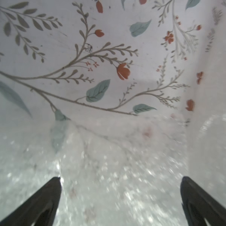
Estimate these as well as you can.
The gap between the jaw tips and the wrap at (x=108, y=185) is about 2.2 inches.
